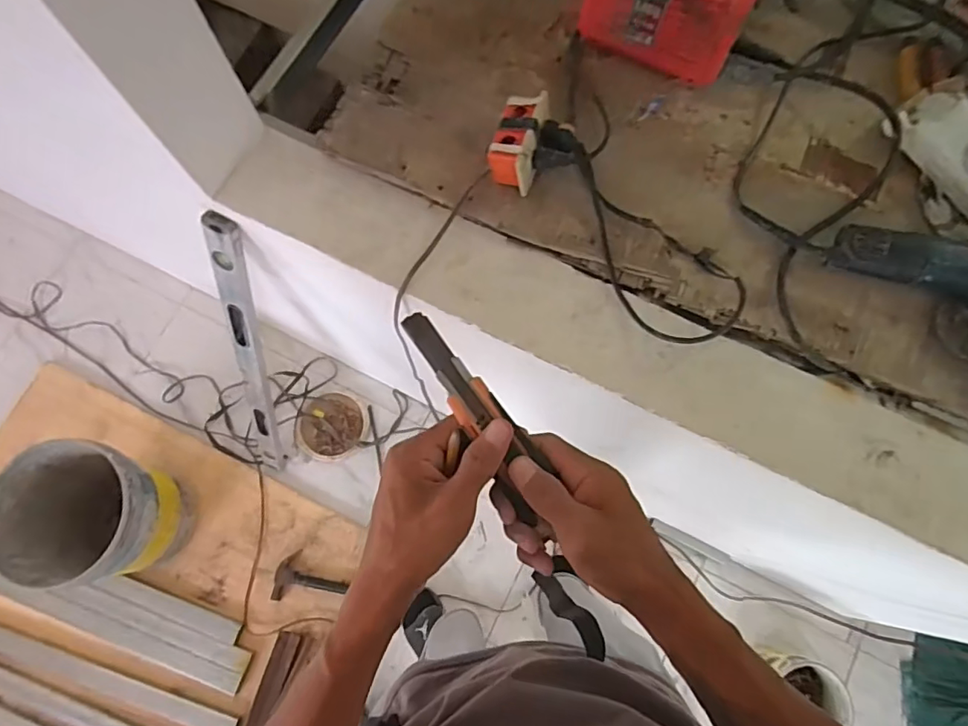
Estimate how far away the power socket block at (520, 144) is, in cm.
74.3
